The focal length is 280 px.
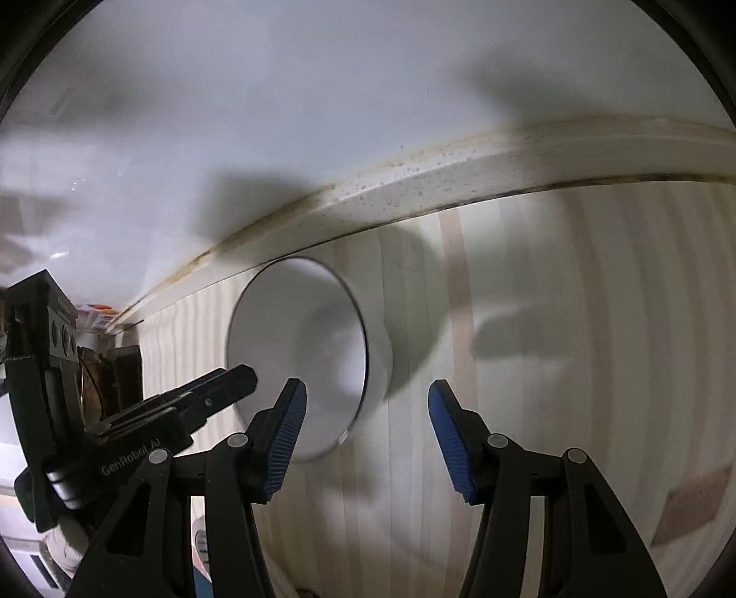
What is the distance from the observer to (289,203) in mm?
187

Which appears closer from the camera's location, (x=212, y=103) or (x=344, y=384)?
(x=212, y=103)

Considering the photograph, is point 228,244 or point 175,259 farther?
point 175,259

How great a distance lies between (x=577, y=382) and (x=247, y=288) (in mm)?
211

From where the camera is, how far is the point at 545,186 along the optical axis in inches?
5.50

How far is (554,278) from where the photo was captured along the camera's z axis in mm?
136

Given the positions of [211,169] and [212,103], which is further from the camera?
[211,169]

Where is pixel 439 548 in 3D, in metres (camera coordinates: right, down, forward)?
(0.051, 0.165, 0.144)

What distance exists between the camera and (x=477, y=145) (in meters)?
0.124

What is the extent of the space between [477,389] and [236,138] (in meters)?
0.191

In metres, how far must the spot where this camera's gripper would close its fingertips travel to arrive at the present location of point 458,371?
0.061

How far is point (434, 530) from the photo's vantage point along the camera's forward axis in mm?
148

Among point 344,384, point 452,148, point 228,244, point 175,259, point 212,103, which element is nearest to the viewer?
point 212,103

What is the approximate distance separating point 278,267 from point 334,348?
7.1 centimetres

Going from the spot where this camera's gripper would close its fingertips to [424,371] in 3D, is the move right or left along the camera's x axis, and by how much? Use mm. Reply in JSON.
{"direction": "right", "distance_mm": 34}

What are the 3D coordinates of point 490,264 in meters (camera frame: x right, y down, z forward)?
(0.074, -0.029, 0.156)

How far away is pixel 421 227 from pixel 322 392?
5.36 inches

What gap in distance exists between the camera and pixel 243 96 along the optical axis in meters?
0.088

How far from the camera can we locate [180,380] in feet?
1.140

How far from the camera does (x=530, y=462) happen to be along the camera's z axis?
6.5cm

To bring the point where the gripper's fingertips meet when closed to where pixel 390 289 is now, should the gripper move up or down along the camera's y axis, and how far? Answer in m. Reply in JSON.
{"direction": "up", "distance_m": 0.053}

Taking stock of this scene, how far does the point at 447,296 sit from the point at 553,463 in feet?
0.392

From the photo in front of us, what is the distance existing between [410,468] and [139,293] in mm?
467

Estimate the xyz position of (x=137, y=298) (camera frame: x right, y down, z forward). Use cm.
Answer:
(-40.7, -2.7, 38.1)

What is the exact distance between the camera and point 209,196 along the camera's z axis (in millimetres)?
161

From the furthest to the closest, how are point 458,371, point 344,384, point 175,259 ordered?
point 175,259
point 344,384
point 458,371

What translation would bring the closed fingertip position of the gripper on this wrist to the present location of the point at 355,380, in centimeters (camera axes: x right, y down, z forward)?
(-0.9, 1.0, 6.5)
